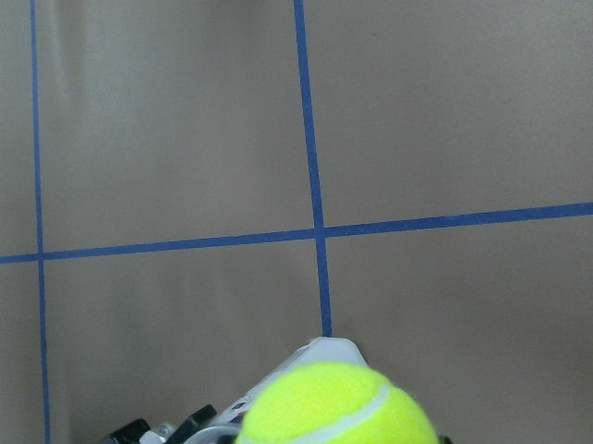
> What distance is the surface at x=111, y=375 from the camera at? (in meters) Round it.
Approx. 0.53 m.
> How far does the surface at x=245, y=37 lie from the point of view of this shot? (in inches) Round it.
Approx. 18 in.
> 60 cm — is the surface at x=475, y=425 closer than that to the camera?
Yes.
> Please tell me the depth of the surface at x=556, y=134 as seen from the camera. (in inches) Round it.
Approx. 14 in.
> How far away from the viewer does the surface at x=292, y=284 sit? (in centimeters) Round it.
Approx. 44 cm.
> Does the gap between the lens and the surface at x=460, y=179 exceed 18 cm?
Yes.
